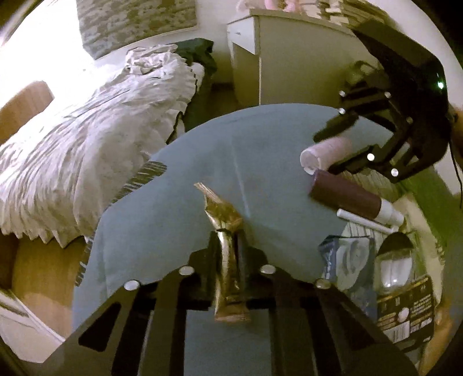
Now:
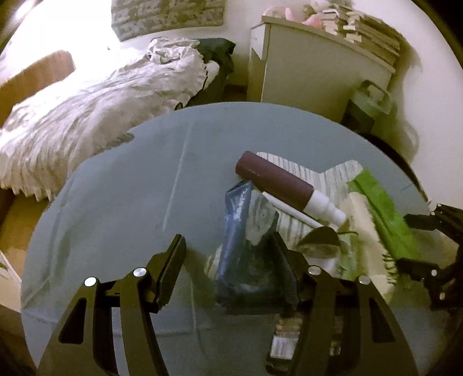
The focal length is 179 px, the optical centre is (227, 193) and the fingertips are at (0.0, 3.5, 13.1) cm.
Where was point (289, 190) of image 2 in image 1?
[364, 205]
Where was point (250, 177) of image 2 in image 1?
[328, 198]
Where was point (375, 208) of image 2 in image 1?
[421, 202]
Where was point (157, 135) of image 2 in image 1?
[196, 161]
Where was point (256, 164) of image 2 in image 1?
[332, 186]
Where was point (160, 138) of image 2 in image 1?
[202, 165]
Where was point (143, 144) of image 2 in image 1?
[184, 176]
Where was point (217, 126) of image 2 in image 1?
[259, 139]
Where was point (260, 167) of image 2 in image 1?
[336, 188]
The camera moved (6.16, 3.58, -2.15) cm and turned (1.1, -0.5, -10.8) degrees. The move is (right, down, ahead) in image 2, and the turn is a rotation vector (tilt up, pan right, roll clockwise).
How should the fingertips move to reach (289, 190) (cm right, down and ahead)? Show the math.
Same point in image 1: (364, 205)
Lens distortion: too large to triangulate
Depth by eye ≈ 13.8 cm
Right of the camera ≈ 5.0 cm
Down from the camera ≈ -0.2 cm
Offset = (right, down, depth) − fingertips = (5.0, -0.2, 13.8) − (0.0, 3.5, 13.1) = (5.0, -3.7, 0.7) cm
Between the fingers? no
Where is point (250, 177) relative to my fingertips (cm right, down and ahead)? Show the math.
Same point in image 1: (328, 198)
Lens distortion: too large to triangulate
Depth by eye ≈ 15.0 cm
Right of the camera = (x − centre x) × depth / focal length = (250 − 227) × 15.0 / 179 = 1.9 cm
Down from the camera = (y − centre y) × depth / focal length = (177 − 193) × 15.0 / 179 = -1.3 cm
Offset = (right, down, depth) − fingertips = (1.9, -1.3, 15.0) − (0.0, 3.5, 13.1) = (1.9, -4.8, 1.9) cm
Between the fingers? no
